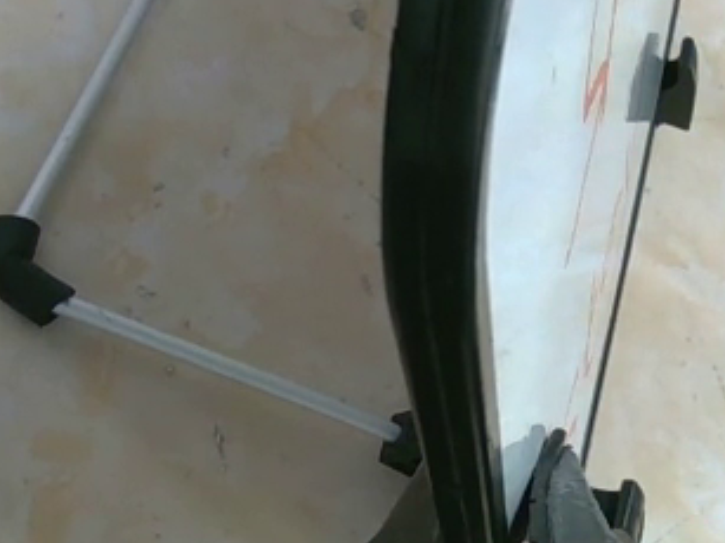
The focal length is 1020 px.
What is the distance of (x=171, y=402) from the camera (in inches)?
9.49

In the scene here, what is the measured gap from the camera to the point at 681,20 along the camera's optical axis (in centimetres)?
38.6

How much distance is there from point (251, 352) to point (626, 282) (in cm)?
13.0

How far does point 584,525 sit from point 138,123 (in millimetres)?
184

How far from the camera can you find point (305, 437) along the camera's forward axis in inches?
9.89

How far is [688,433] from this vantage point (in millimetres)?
305

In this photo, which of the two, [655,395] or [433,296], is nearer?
[433,296]

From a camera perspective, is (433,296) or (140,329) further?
(140,329)

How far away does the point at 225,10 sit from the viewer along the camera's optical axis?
11.48 inches

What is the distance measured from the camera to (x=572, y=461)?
144mm

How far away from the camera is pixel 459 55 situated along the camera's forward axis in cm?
7.3

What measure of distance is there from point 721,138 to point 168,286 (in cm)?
22.2

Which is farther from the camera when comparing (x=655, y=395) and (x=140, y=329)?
(x=655, y=395)

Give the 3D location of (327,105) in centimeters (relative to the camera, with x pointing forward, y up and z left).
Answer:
(29.4, 4.6, 0.9)

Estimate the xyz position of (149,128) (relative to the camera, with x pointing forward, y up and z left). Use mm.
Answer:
(267, 35, 52)

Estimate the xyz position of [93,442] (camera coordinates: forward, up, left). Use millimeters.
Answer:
(230, -38, 58)

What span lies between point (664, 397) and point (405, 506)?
0.676ft

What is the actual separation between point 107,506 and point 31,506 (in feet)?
0.050

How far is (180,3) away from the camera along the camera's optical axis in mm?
286

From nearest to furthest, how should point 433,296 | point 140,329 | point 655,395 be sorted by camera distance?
1. point 433,296
2. point 140,329
3. point 655,395

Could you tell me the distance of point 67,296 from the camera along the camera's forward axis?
0.776ft

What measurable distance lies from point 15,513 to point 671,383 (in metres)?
0.193

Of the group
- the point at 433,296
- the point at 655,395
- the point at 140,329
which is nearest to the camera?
the point at 433,296
